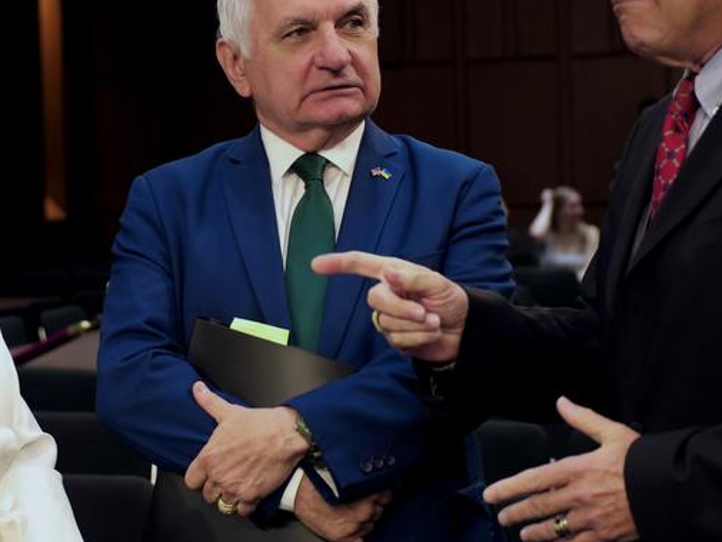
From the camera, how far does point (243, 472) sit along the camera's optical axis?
1.87m

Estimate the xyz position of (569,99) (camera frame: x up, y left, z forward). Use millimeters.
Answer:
(1815, -2200, 13385)

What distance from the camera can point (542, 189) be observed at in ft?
44.3

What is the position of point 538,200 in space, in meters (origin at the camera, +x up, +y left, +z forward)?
(0.75, -1.88, 13.49)

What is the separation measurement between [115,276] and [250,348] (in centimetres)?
35

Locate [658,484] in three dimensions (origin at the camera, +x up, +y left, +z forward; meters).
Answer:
(-0.25, -0.35, 1.51)

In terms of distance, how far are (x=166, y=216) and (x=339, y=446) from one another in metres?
0.54

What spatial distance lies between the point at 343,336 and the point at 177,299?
0.99 feet

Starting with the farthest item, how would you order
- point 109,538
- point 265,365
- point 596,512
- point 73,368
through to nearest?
point 73,368
point 109,538
point 265,365
point 596,512

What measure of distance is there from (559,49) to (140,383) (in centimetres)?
1194

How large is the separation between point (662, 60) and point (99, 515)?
5.51ft

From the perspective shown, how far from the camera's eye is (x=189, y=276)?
2.09 meters

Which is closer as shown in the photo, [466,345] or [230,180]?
[466,345]

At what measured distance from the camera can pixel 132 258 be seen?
2128mm

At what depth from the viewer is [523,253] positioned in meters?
9.90

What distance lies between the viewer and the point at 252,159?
215 centimetres

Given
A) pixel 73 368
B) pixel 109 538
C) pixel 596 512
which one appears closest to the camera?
pixel 596 512

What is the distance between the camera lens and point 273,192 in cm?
214

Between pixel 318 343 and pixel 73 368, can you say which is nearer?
pixel 318 343

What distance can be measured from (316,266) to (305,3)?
23.8 inches

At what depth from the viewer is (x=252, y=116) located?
557 inches

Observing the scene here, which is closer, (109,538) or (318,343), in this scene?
(318,343)

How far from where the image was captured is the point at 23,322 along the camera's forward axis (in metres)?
6.37
